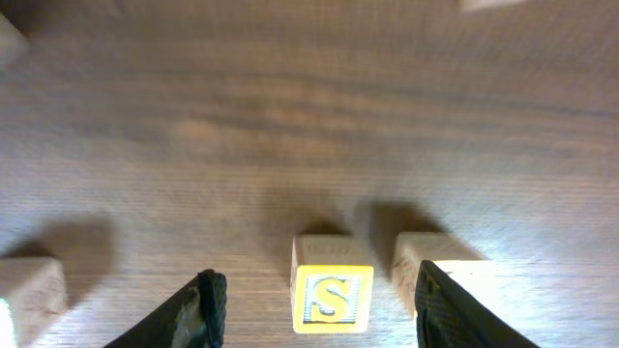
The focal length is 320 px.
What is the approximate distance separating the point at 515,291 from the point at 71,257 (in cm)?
21.9

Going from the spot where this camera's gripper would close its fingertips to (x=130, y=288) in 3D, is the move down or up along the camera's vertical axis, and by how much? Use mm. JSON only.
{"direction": "down", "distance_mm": 19}

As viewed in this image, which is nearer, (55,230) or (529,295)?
(55,230)

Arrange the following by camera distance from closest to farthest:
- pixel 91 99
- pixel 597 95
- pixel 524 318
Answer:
1. pixel 91 99
2. pixel 597 95
3. pixel 524 318

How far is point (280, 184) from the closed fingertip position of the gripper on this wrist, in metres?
0.06

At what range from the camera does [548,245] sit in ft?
0.53

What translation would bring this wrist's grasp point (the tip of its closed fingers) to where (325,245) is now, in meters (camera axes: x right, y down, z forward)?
(0.008, -0.003, 0.044)

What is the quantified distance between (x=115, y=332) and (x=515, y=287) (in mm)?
203

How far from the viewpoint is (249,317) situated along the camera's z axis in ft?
0.50

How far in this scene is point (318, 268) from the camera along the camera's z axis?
11.9cm

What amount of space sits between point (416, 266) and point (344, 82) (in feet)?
0.27

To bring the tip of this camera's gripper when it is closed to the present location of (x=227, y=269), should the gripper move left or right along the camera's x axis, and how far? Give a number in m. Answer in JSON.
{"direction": "left", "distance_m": 0.038}

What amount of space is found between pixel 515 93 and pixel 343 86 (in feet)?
0.26

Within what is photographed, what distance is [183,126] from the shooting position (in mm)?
132

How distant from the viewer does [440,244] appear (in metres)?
0.14

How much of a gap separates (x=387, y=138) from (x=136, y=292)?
0.445ft

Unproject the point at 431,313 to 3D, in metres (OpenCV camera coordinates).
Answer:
(0.035, 0.039, 0.088)

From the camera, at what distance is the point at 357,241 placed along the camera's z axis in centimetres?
14.9

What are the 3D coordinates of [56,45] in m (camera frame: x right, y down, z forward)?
(-0.099, -0.051, 0.122)

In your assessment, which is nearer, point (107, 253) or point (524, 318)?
point (107, 253)

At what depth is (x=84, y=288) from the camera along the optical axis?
14.2 cm

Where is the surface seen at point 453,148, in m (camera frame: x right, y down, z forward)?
(0.067, -0.012, 0.146)

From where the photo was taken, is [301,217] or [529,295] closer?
[301,217]

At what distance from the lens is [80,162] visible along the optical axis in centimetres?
13.1

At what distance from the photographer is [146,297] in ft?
0.48

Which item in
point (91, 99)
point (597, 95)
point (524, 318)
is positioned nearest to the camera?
point (91, 99)

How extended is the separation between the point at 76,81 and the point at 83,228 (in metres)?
0.06
